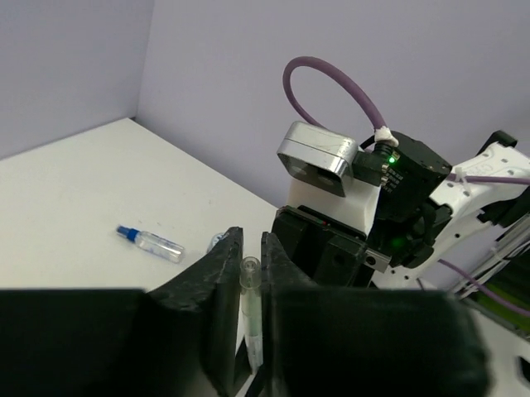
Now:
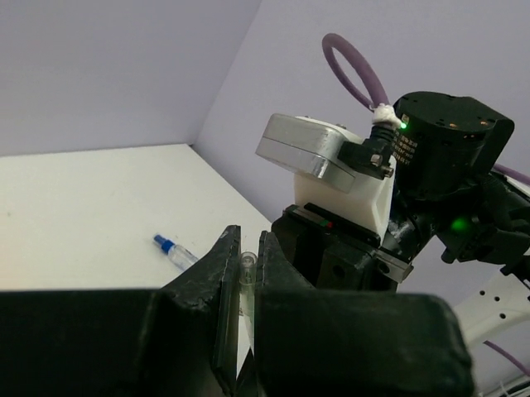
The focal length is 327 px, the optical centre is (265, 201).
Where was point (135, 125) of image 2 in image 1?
[66, 113]
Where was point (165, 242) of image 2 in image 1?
[129, 232]
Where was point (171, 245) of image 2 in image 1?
[136, 232]
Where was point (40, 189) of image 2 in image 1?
out of view
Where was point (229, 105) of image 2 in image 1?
[162, 67]
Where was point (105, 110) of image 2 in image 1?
[26, 106]
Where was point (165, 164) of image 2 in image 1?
[110, 147]
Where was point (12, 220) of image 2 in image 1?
out of view
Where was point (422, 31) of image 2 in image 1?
out of view
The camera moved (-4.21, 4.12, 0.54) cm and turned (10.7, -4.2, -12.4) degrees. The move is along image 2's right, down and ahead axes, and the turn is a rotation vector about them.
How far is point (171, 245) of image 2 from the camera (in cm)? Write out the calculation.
In image 1: (136, 232)
Lens distortion: small
Corrected for the turn = (136, 232) rotated by (-10.7, 4.2, 12.4) degrees = (150, 267)
Parallax in y = 267 - 245 = 22 px
Pixels from centre = 267 - 201 = 66 px
Depth = (focal length * move down - pixels from centre * move ahead) / parallax = (327 * 4.12 - 66 * 0.54) / 22 = (1347.24 - 35.64) / 22 = 1311.6 / 22 = 59.6 cm
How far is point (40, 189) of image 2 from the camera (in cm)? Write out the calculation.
In image 1: out of view, so can't triangulate
Depth by eye ~ 54.7 cm
